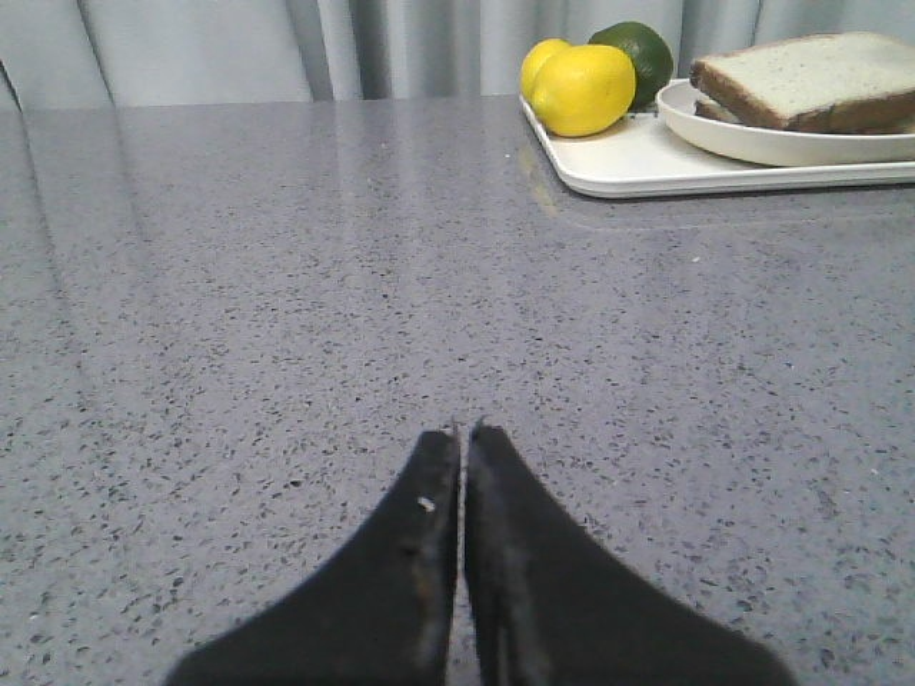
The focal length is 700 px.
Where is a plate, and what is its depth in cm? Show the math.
Location: (764, 146)
Edges: (658, 107), (886, 161)
Size in the image = sqrt((886 - 658)**2 + (161 - 107)**2) = 234 px
Real size ~ 14.0 cm
Distance from the camera = focal length * real size / size in the image = 700 * 14.0 / 234 = 41.9 cm
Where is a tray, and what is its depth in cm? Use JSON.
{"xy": [634, 160], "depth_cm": 47.3}
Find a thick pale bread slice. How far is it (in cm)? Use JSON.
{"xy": [831, 82], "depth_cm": 44.5}
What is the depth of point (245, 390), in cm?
25.2
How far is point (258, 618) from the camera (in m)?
0.07
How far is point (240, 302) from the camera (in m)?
0.31
